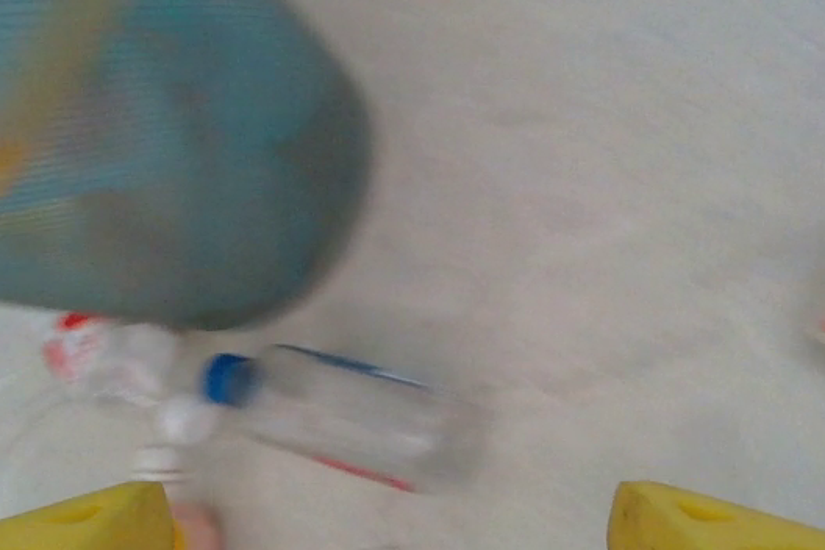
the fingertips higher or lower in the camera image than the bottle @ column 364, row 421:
lower
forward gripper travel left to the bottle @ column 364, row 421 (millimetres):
187
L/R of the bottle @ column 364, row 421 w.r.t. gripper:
left
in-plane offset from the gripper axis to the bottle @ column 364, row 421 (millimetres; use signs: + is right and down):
(-10, 132)
